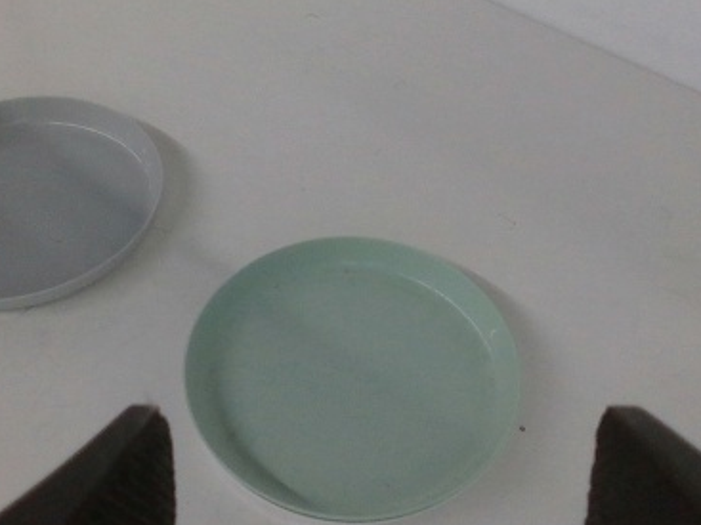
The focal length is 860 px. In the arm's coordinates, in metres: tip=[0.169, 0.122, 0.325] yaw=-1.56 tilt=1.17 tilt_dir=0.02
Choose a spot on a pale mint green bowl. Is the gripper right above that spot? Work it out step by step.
Pale mint green bowl: pixel (352, 371)
Where the gripper would land: below the picture
Error right in the picture ≈ -0.003 m
Error up in the picture ≈ 0.242 m
Picture right, in the arm's axes = (cos(yaw), sin(yaw)) = (cos(-1.56), sin(-1.56)) = (0.011, -1.000)
Picture up, in the arm's axes = (-sin(yaw), cos(yaw)) = (1.000, 0.011)
Move = error right * picture right + error up * picture up = -0.003 * (0.011, -1.000) + 0.242 * (1.000, 0.011) = (0.242, 0.006) m
Goal = tip + move = (0.169, 0.122) + (0.242, 0.006) = (0.411, 0.128) m
Distance to move = sqrt(0.242^2 + 0.006^2) = 0.242 m
Lined up (within 0.02 m)? 0.242 >= 0.02, so no
